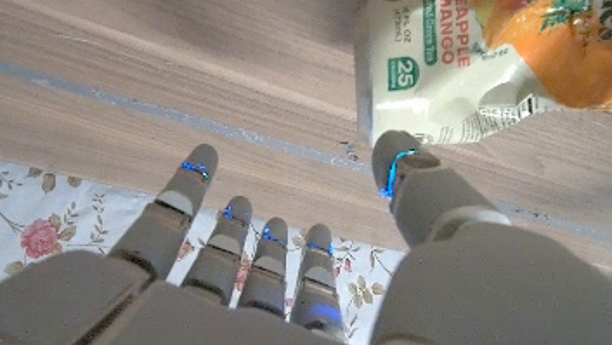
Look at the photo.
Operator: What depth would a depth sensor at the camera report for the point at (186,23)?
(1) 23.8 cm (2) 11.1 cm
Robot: 1
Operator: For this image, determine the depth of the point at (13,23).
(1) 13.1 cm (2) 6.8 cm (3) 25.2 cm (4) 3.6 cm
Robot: 3
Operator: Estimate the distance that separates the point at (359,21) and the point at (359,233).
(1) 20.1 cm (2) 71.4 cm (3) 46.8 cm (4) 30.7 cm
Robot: 3
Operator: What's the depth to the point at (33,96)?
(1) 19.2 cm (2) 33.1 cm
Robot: 2
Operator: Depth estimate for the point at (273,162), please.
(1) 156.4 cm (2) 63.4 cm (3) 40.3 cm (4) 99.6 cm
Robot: 3
